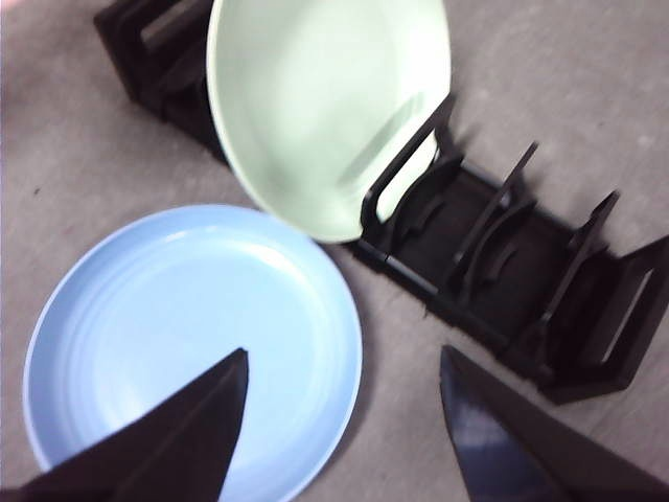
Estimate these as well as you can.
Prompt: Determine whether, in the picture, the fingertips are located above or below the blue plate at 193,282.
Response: below

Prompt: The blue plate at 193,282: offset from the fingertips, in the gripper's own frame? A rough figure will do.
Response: left 10cm, down 7cm and forward 19cm

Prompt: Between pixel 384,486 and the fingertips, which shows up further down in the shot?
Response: pixel 384,486

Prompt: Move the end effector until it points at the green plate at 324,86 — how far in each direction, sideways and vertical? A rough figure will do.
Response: left 1cm and up 6cm

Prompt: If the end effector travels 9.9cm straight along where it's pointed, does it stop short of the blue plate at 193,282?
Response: yep

